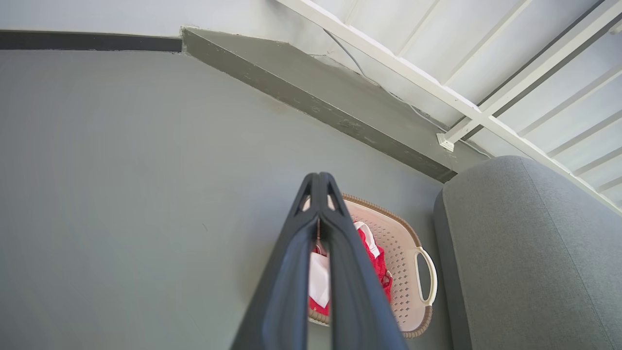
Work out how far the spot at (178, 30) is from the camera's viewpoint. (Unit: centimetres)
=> 66.1
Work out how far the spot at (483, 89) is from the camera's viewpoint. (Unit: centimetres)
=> 89.7
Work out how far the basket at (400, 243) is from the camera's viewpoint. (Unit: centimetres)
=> 51.0
